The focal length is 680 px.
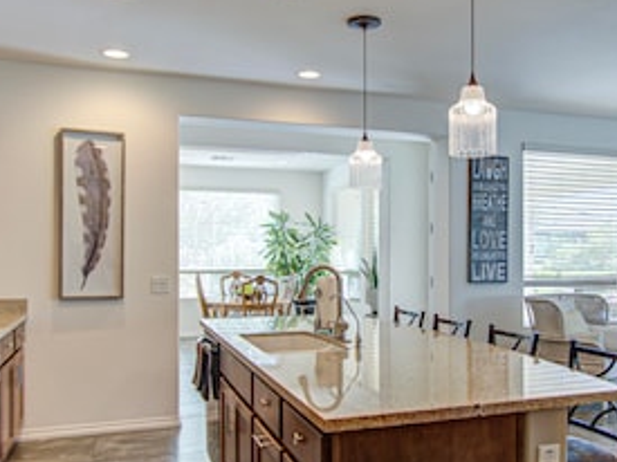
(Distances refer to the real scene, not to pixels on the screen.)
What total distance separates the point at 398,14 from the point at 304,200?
6812 mm

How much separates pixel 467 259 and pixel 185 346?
15.1 ft

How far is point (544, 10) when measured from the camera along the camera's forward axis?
3498mm

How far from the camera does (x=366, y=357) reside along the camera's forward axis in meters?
2.68

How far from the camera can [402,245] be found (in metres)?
6.99

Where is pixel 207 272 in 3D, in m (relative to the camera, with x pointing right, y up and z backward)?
(-1.34, -0.58, -9.70)

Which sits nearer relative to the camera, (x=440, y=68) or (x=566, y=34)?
(x=566, y=34)

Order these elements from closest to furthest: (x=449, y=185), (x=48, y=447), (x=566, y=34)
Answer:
(x=566, y=34) < (x=48, y=447) < (x=449, y=185)

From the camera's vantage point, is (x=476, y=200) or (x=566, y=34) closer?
(x=566, y=34)

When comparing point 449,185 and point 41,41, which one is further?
point 449,185

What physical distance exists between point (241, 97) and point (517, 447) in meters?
3.86

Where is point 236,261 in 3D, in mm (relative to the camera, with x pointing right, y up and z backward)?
(-992, -443, -10171)

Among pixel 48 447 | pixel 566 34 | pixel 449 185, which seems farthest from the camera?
pixel 449 185

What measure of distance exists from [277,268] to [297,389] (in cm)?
759

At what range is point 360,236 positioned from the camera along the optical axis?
30.1 ft

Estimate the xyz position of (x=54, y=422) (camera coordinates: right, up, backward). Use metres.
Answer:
(-1.70, -1.32, -4.92)

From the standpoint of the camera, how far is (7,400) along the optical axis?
4.18 meters

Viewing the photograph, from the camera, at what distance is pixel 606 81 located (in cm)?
500

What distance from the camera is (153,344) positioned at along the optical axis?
16.7 feet

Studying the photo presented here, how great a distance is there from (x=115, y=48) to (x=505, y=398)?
3549 mm

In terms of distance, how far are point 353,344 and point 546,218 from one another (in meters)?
3.88

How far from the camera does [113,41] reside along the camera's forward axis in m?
4.35

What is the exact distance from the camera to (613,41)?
4.01m
